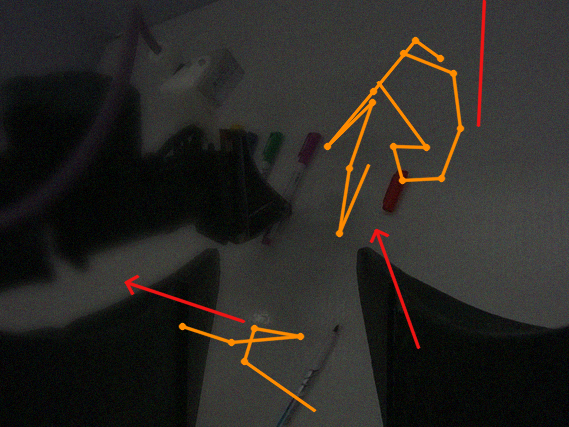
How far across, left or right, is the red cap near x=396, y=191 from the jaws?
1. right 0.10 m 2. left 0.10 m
1.
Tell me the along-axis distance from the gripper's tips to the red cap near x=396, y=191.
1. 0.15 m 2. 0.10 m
1.
